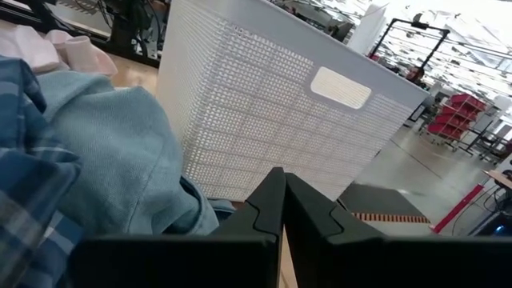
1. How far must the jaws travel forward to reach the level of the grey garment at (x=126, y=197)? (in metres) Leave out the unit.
0.04
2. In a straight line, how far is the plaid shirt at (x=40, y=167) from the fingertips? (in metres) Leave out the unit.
0.08
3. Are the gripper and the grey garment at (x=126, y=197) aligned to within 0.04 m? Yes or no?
no
